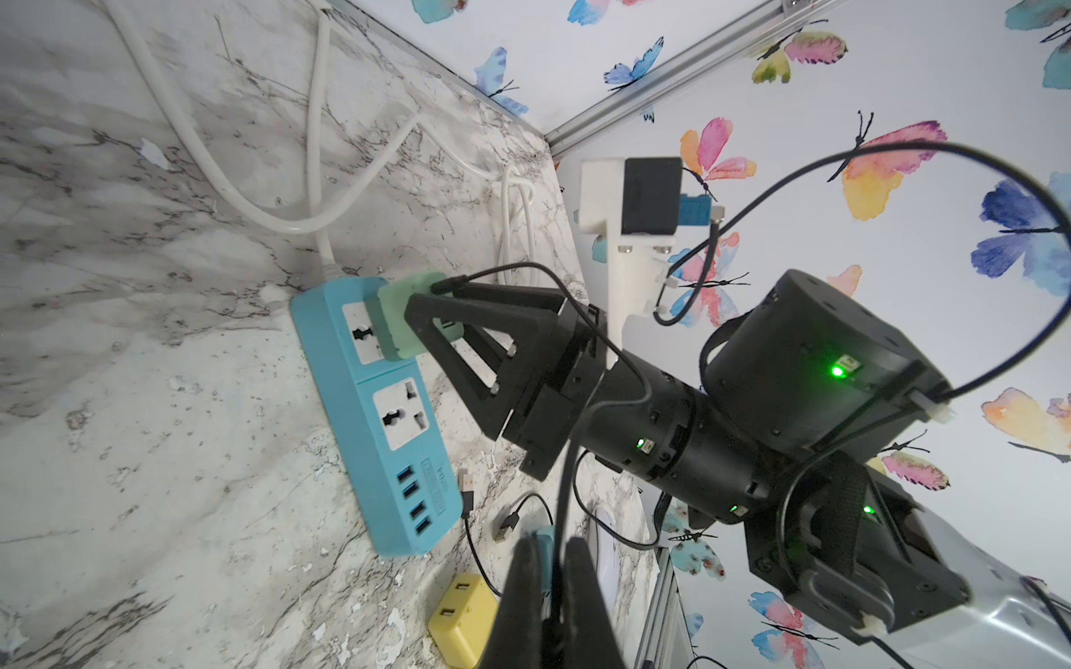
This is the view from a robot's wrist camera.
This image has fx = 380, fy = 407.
If I add a logo on one half, which half makes it overlap the blue power strip, left or right? -> left
Starting from the centre of the picture, which direction leads away from the blue power strip, right or left? -> right
